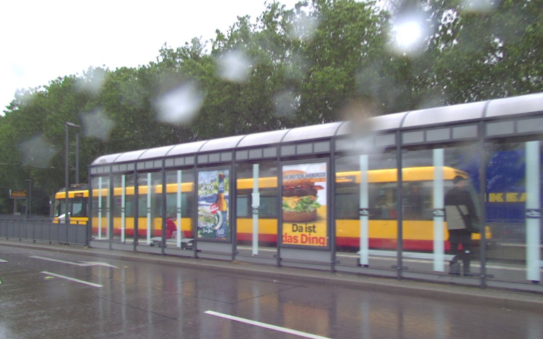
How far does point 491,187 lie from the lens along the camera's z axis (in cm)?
689

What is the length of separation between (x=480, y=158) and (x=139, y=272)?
9.63 meters

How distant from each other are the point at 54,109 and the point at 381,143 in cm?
5310

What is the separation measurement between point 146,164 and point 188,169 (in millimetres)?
1672

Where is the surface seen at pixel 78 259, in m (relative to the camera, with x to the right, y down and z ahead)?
(-6.00, 2.72, 12.67)

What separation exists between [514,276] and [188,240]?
8.06 metres

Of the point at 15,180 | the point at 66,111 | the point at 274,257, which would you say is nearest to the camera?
the point at 274,257

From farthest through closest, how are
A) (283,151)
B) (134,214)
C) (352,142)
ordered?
(134,214)
(283,151)
(352,142)

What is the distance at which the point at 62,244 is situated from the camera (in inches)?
592

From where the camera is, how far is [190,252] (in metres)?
11.1

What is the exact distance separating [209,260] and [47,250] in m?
7.60

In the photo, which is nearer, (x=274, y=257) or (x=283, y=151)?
(x=283, y=151)

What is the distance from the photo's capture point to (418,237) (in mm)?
13969

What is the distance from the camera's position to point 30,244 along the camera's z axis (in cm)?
1673

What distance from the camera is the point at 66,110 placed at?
46.2 meters

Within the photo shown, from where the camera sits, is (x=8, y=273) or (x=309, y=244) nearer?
(x=309, y=244)

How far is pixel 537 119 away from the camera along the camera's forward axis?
6.60 metres

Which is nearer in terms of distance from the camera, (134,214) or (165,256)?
(165,256)

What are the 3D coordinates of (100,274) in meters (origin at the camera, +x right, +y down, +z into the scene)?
(-5.79, 3.47, 13.76)

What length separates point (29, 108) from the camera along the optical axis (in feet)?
157

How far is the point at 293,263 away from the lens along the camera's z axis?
904cm

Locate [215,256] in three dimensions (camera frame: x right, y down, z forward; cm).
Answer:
(-143, 215, 1052)

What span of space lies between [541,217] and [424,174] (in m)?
7.83
